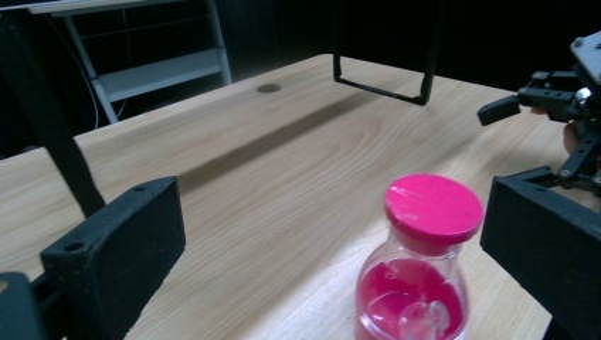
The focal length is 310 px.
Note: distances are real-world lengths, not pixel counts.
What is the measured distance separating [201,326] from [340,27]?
1.713 feet

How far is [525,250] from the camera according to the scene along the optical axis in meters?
0.077

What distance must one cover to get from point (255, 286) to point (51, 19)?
1.966 m

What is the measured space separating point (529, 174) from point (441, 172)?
92 millimetres

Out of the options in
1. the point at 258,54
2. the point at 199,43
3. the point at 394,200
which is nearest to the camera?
the point at 394,200

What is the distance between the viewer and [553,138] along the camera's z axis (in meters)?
0.394

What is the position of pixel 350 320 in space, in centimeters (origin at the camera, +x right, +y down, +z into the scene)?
(3.6, 10.7, 21.8)

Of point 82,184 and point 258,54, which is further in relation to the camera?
point 258,54

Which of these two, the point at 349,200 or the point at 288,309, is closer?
the point at 288,309

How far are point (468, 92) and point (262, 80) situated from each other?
1.295 ft

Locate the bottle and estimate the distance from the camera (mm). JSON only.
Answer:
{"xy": [425, 255], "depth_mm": 137}

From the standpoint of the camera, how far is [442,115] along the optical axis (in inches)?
18.34

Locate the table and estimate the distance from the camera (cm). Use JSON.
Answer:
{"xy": [270, 176], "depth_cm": 36.8}

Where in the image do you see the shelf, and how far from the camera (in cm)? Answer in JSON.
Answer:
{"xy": [165, 75], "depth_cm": 183.8}

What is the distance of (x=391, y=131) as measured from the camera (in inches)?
17.20

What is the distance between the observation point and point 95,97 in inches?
70.57

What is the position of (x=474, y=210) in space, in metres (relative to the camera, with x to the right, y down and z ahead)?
(0.076, 0.017, 0.133)

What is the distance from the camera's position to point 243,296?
0.240 meters

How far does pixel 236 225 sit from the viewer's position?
0.304 m

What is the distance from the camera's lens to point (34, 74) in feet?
0.503
